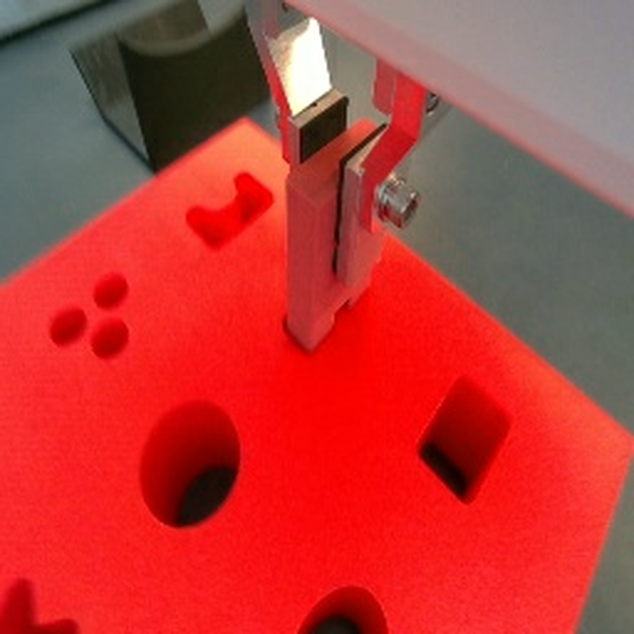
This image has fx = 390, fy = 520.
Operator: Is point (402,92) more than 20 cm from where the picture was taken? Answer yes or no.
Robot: No.
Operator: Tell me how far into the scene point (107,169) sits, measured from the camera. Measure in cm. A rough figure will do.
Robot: Roughly 29 cm.
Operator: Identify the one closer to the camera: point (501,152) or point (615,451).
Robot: Point (615,451).
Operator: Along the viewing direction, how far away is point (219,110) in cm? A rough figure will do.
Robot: Roughly 31 cm.
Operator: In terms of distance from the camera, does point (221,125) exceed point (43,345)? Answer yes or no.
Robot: Yes.
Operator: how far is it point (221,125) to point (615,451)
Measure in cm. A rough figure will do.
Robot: Roughly 30 cm.
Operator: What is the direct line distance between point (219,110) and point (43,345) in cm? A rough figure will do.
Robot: Roughly 21 cm.
